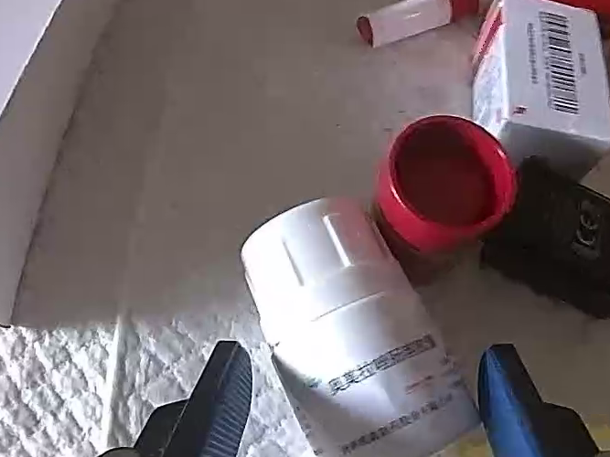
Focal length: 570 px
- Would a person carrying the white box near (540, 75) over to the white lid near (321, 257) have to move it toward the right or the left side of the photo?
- Left
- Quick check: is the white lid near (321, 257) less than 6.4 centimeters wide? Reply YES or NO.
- YES
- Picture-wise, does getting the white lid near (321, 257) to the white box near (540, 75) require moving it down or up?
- Up
